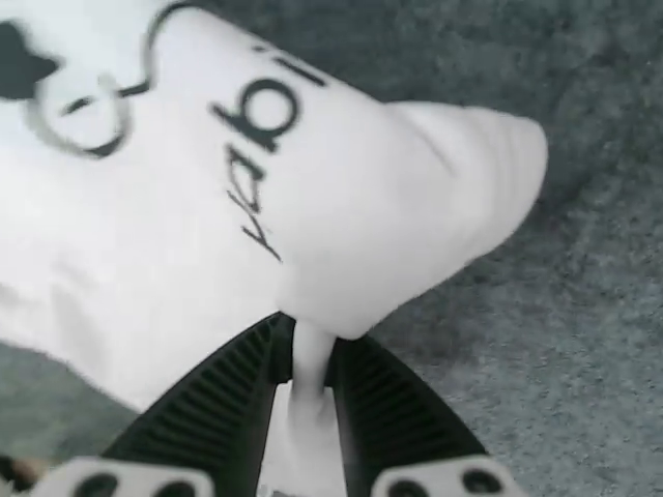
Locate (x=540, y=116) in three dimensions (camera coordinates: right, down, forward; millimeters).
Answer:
(60, -40, 142)

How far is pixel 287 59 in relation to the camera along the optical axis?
13.4 centimetres

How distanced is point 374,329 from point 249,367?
0.081 m

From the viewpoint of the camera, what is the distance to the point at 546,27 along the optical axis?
131 mm

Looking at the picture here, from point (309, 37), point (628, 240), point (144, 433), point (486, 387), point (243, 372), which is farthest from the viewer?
point (486, 387)

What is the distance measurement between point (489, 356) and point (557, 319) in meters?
0.029

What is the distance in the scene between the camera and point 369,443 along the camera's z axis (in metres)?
0.086

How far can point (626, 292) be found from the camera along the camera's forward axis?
16.7cm

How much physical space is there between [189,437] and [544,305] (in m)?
0.134

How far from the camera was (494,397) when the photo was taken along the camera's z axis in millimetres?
192

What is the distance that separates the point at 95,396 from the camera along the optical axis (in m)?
0.204

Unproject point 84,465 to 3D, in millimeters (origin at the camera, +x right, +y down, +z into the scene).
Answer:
(-39, 33, 72)

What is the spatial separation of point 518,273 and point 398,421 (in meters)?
0.094

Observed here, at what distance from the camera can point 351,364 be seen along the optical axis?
0.111 meters

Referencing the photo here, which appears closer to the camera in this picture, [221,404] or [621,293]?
[221,404]

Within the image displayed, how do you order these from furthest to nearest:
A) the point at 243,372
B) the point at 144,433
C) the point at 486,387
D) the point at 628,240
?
the point at 486,387, the point at 628,240, the point at 243,372, the point at 144,433

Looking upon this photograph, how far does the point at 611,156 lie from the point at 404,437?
113 millimetres

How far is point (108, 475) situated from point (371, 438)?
44 millimetres

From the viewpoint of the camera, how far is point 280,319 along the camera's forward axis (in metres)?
0.126

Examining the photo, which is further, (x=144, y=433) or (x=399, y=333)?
(x=399, y=333)

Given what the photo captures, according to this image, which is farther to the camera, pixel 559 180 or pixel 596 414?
pixel 596 414

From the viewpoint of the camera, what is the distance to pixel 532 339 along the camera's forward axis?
0.585 ft

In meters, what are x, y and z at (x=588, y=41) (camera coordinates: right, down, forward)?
(0.070, -0.058, 0.132)
